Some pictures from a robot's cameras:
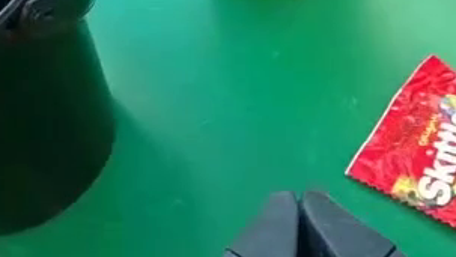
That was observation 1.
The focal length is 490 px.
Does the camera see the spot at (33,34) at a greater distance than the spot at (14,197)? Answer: No.
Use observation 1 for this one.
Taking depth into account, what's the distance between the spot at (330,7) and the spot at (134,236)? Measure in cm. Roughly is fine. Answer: 18
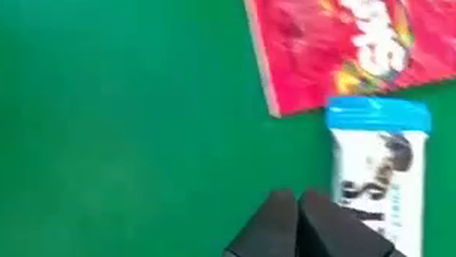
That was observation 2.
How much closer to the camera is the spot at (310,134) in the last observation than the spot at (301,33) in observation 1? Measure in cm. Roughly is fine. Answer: 12
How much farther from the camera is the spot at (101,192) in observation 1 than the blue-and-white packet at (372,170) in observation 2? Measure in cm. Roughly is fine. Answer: 9
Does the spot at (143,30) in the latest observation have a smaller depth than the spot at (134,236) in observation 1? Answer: Yes.
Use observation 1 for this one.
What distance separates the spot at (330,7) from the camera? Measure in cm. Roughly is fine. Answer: 30
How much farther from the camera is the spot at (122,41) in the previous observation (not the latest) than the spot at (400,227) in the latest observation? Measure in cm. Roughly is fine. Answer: 15
